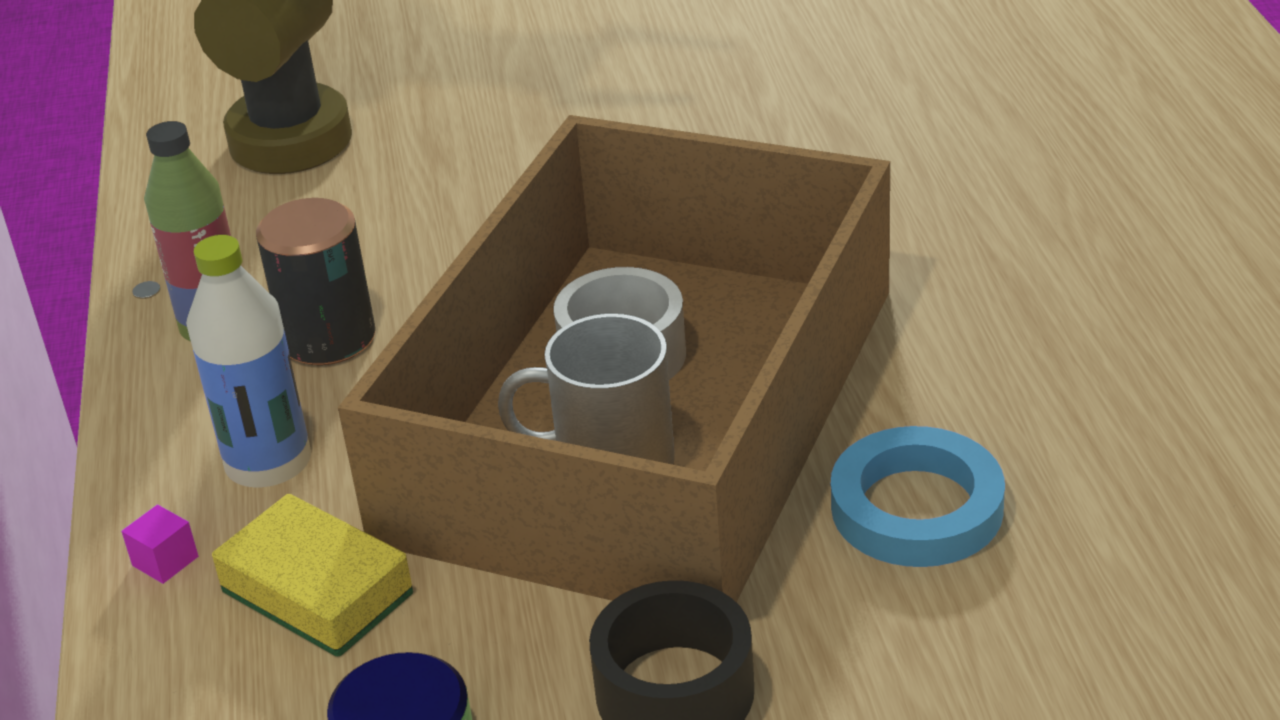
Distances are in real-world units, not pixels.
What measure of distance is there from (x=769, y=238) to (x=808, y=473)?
237mm

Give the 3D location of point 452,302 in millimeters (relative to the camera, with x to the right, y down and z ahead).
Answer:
(-132, -40, 1389)

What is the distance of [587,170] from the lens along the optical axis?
1.566m

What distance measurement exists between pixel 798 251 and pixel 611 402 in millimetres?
285

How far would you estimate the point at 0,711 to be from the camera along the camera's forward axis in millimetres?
2036

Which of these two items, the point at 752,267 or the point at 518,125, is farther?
the point at 518,125

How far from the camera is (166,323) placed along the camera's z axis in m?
1.575

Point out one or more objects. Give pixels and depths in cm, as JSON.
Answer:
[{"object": "sponge", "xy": [313, 574], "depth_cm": 127.9}, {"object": "block", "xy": [160, 543], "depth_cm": 131.9}]

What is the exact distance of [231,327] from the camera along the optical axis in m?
1.327

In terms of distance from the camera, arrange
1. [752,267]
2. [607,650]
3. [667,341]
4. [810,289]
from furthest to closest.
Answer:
[752,267] > [667,341] > [810,289] > [607,650]

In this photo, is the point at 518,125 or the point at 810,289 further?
the point at 518,125

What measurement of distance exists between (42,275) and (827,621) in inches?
93.27

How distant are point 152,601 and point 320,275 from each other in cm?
27.9

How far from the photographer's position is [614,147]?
1.542m

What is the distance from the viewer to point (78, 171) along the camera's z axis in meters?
3.587

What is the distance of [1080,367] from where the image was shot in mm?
1449

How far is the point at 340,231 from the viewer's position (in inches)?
57.56

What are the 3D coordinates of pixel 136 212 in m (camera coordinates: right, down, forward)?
(-0.435, -0.127, 1.710)
